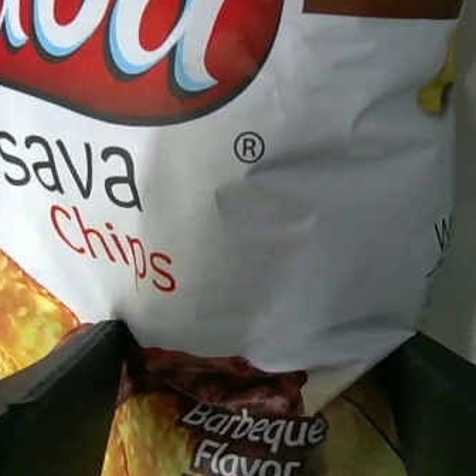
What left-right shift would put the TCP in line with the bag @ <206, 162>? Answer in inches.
left by 0.3 inches
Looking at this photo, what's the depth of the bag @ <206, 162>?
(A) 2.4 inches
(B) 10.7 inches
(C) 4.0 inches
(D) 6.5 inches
C
